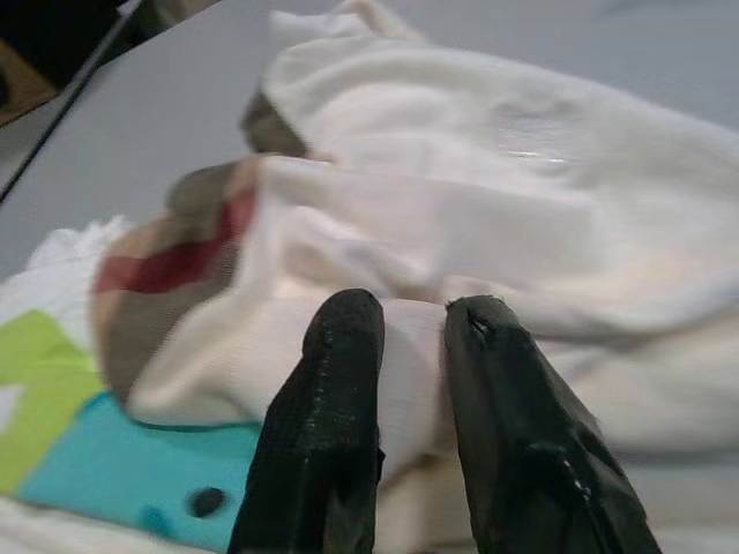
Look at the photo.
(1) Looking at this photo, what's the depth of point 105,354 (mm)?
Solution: ~164 mm.
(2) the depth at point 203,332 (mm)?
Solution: ~145 mm.
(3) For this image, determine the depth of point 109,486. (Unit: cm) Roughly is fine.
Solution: ~14 cm.
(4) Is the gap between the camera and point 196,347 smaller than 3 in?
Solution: No.
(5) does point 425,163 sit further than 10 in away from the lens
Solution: No.
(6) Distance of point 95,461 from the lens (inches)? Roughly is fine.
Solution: ~6 in.
